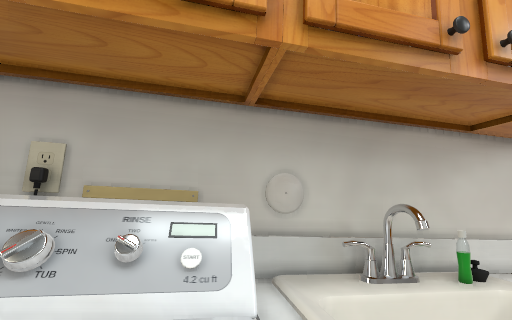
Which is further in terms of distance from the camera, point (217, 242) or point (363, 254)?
point (363, 254)

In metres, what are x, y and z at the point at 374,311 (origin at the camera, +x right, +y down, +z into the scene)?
(0.250, 0.320, 0.534)

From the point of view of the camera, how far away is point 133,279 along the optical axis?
0.379 m

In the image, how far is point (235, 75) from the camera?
58.3 cm

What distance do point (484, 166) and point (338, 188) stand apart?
22.29 inches

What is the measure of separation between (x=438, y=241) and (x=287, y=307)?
1.886ft

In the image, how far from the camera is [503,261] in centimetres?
80.6

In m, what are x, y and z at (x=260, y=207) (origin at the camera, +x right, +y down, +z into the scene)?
(0.012, 0.128, 0.682)

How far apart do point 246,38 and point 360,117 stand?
48.9cm

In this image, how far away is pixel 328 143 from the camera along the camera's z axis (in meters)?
0.755

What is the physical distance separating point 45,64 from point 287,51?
0.545 metres

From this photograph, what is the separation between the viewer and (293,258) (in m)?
0.660

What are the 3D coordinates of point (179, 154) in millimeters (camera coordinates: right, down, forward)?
(-198, -14, 656)

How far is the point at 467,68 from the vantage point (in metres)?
0.505

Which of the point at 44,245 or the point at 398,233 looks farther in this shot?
the point at 398,233

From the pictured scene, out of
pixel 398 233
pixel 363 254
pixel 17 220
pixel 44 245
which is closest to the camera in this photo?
pixel 44 245

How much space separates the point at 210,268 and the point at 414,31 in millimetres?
552

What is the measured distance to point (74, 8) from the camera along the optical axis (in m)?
0.366

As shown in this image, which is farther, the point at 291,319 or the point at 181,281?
the point at 291,319

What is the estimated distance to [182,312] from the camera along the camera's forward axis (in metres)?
0.364

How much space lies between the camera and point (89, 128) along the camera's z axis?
618mm

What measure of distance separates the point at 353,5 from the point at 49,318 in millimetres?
656

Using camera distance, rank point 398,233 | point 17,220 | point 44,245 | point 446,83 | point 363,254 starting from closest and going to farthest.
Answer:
1. point 44,245
2. point 17,220
3. point 446,83
4. point 363,254
5. point 398,233
